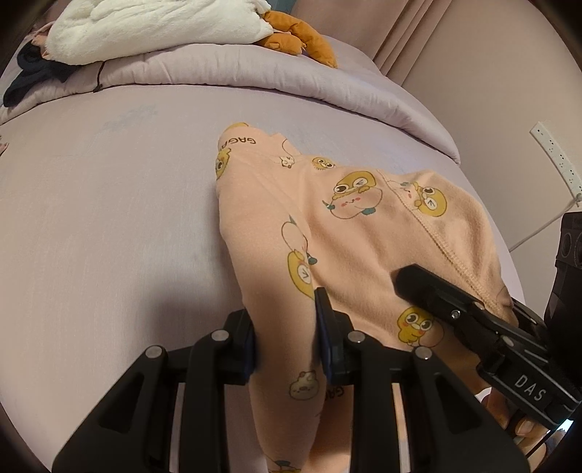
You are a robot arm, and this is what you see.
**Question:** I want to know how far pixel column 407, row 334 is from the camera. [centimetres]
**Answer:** About 9.8 centimetres

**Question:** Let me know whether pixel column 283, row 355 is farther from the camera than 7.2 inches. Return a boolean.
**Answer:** False

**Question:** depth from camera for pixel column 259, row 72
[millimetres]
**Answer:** About 337 millimetres

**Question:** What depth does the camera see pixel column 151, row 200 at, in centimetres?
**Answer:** About 17.1 centimetres

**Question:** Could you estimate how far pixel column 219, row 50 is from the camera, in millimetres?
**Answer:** About 303 millimetres

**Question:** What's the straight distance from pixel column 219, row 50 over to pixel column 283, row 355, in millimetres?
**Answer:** About 486 millimetres

